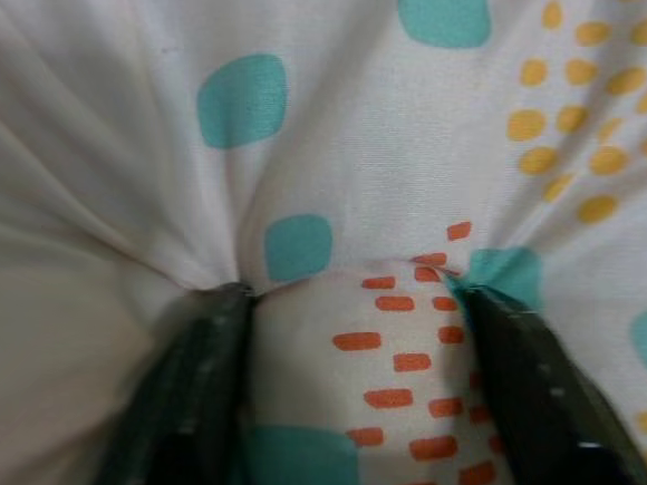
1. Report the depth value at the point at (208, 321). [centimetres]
approximately 8.1 cm
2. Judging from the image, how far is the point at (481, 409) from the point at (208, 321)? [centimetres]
approximately 5.6 cm
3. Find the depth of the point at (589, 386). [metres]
approximately 0.079 m
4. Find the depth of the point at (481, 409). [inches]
approximately 3.5 in
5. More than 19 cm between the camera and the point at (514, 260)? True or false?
false
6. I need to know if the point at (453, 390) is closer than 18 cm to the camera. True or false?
true
